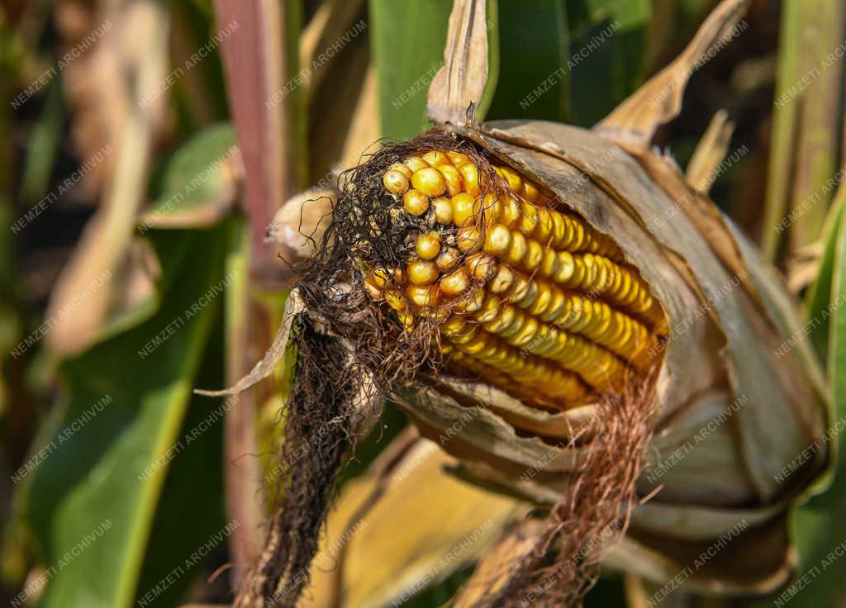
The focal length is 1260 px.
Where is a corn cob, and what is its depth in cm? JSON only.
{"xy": [515, 282], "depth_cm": 24.4}
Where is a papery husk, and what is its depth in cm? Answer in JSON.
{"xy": [682, 382], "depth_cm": 28.0}
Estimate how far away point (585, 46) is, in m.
0.361
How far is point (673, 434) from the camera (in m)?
0.291
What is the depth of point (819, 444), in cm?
32.8
